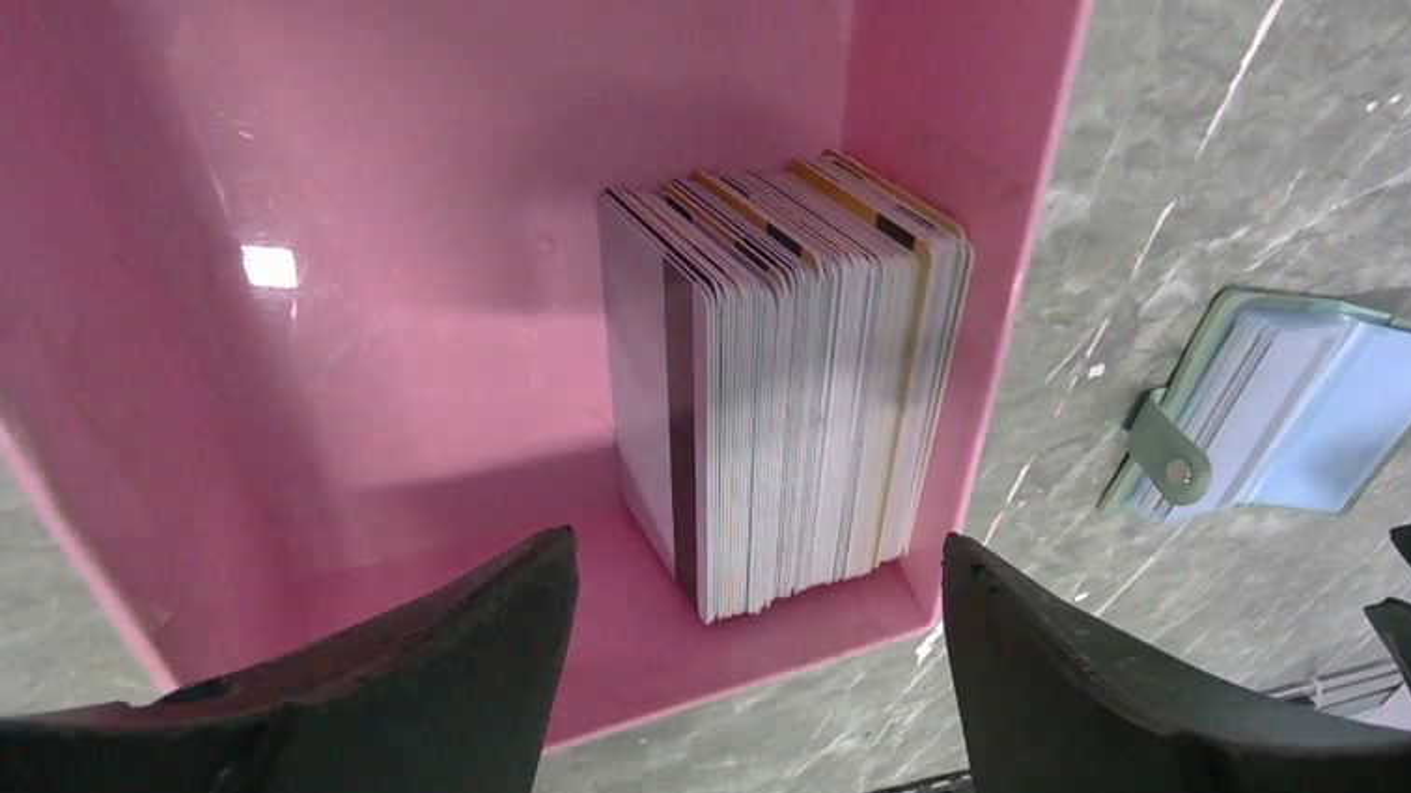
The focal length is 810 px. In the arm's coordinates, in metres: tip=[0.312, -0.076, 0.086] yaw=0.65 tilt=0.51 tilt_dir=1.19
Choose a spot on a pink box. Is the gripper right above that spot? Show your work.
Pink box: pixel (293, 446)
Going straight down, the gripper lands at: (721, 492)
Gap right in the picture: about -0.080 m
Gap up in the picture: about -0.001 m
Picture right, in the arm's axes = (cos(yaw), sin(yaw)) = (cos(0.65), sin(0.65)) = (0.796, 0.605)
Picture up, in the arm's axes = (-sin(yaw), cos(yaw)) = (-0.605, 0.796)
Move = gap right * picture right + gap up * picture up = -0.080 * (0.796, 0.605) + (-0.001) * (-0.605, 0.796) = (-0.063, -0.049) m
Target = tip + move = (0.312, -0.076) + (-0.063, -0.049) = (0.249, -0.125) m
Length of the move = sqrt((-0.063)^2 + (-0.049)^2) = 0.080 m
Lined up (within 0.02 m)? 0.080 >= 0.02, so no
